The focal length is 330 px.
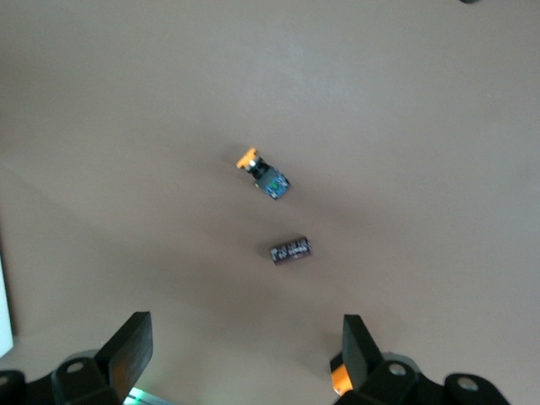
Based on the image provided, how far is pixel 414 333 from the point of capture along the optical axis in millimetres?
558

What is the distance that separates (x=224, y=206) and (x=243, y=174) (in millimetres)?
61

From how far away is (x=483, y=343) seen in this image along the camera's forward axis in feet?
1.82

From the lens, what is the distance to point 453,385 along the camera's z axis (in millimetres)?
97

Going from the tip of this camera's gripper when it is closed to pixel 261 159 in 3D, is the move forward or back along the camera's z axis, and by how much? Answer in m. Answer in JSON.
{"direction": "forward", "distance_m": 0.317}

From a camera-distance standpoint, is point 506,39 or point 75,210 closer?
point 506,39

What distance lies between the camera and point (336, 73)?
46.3cm

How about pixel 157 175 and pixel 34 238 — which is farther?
pixel 34 238

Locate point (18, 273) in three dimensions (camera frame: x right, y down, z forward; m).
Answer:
(-0.450, 0.124, 0.574)

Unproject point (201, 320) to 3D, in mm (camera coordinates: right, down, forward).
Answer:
(-125, 206, 576)

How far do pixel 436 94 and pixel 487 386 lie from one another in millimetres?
456

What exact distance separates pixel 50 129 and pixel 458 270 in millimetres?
688

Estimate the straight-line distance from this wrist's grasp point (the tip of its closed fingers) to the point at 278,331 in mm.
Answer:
441

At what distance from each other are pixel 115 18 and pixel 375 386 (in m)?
0.55

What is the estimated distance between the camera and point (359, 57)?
17.96 inches

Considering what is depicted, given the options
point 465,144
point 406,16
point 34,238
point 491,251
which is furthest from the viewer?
point 34,238

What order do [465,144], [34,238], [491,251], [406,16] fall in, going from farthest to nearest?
1. [34,238]
2. [491,251]
3. [465,144]
4. [406,16]

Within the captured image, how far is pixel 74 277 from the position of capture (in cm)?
57.0

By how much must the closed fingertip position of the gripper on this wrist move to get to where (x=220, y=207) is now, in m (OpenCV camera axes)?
(-0.071, -0.053, 0.359)

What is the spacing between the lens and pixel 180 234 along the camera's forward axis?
538 millimetres

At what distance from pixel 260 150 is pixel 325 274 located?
0.23 m

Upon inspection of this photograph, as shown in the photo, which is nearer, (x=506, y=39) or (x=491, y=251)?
(x=506, y=39)

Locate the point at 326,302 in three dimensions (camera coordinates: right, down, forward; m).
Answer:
(0.091, 0.167, 0.553)

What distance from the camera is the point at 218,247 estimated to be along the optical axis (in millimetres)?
540

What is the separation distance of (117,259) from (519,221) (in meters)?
0.65

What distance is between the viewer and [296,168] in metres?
0.50

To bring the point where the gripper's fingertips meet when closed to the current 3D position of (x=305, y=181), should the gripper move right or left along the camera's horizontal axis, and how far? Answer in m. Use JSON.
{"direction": "right", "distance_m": 0.063}
